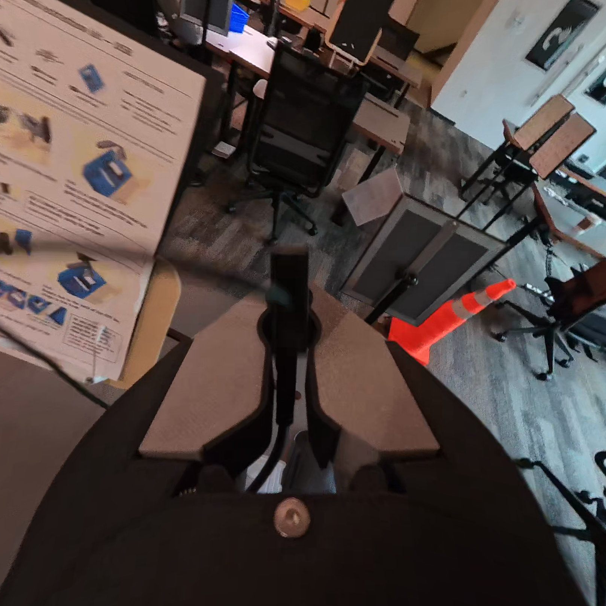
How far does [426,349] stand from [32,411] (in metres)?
1.900

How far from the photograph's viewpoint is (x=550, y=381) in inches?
91.21

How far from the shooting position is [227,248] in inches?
75.04

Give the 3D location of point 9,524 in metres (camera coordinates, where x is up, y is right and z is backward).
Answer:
(-0.304, -0.403, -0.389)

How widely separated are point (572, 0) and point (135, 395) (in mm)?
7106

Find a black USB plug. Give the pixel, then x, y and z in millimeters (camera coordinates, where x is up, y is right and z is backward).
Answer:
(287, 340), at (-14, -6, -109)

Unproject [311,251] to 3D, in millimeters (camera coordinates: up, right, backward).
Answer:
(372, 56, -2202)

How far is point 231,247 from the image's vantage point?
1921mm

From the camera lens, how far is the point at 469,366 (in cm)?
207.4

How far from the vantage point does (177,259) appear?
1700 millimetres

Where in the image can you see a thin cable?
[48,363]

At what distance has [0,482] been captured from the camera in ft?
1.343

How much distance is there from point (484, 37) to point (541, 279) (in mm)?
4200

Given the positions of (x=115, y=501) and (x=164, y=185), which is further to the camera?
(x=164, y=185)

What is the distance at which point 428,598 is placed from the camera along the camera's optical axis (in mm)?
41

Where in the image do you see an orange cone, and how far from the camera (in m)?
(452,317), 1.649 m

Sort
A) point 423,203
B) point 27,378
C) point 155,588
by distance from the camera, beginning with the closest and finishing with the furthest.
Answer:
point 155,588 → point 27,378 → point 423,203

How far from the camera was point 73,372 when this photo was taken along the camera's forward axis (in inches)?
17.44

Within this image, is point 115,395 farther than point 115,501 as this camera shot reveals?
Yes

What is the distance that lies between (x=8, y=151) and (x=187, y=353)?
18.88 inches

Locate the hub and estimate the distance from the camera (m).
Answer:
[289,274], 0.103 m
